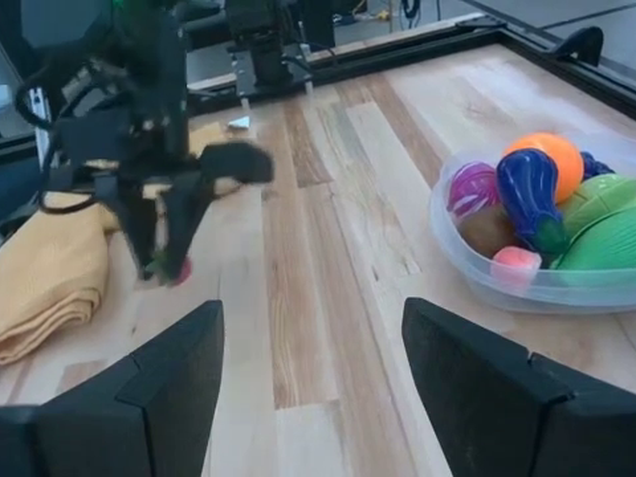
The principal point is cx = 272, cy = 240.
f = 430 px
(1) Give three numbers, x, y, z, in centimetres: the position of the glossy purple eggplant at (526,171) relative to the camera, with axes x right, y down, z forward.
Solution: [16.6, -4.6, 28.1]
